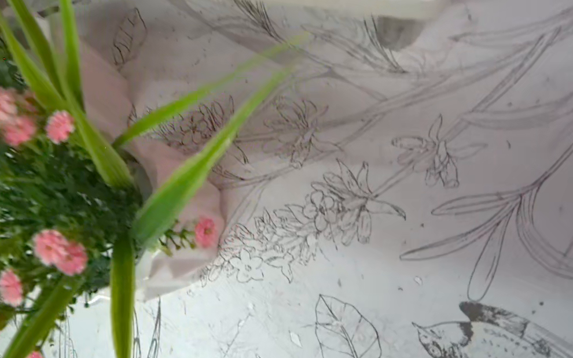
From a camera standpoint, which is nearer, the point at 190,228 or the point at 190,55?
the point at 190,228

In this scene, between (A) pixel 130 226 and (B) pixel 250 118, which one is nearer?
(A) pixel 130 226

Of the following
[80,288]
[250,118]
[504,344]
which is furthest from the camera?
[250,118]

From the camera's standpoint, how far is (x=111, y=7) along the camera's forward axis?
297mm

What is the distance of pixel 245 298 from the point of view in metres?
0.249

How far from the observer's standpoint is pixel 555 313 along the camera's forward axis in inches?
8.96

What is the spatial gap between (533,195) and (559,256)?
30 mm

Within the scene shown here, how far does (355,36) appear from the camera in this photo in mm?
263

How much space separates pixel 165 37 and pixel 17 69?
0.175 m

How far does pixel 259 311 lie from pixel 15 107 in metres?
0.185

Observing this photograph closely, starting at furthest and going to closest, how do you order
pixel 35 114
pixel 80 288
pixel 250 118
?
pixel 250 118, pixel 80 288, pixel 35 114

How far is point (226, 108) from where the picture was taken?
0.882 feet

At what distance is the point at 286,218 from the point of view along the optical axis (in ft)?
0.829

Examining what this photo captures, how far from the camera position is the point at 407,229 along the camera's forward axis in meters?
0.242

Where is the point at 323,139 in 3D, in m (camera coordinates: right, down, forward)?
(0.020, -0.023, 0.256)

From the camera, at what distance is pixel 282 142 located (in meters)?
0.260

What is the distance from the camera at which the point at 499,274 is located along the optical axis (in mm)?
233

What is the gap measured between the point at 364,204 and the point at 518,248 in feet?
0.253

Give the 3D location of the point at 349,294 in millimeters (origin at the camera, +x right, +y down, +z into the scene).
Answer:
(33, 63, 241)

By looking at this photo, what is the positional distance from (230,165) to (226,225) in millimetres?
38

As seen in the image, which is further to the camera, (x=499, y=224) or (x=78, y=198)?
(x=499, y=224)

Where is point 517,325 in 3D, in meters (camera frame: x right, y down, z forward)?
(0.112, 0.069, 0.229)

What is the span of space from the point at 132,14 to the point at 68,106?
0.208m
